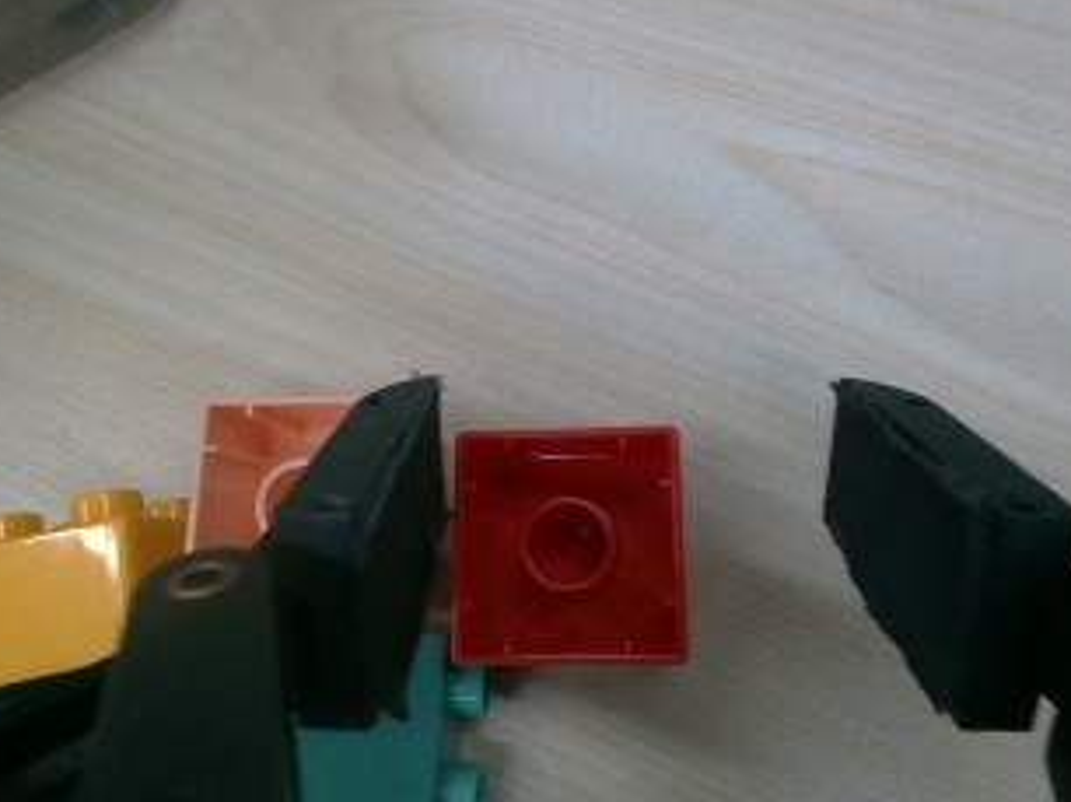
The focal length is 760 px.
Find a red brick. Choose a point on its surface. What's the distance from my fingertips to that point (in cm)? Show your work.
Where the fingertips would meet: at (632, 425), depth ~ 11.2 cm
Red brick: at (572, 544), depth ~ 10.8 cm
Ahead = object depth - fingertip depth = 10.8 - 11.2 = -0.4 cm
Right of the fingertips ~ -0.9 cm
Down from the fingertips ~ 1.7 cm
Distance = sqrt(ahead**2 + right**2 + down**2) = sqrt((-0.4)**2 + (-0.9)**2 + 1.7**2) = 2.0 cm
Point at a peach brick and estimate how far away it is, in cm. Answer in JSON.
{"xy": [243, 464], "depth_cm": 11.4}
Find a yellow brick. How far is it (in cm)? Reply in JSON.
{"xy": [5, 600], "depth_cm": 10.1}
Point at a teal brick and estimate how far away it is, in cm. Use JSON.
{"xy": [393, 758], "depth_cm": 10.3}
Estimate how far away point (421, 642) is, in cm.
10.9
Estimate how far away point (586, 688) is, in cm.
12.2
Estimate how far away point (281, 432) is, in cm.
11.3
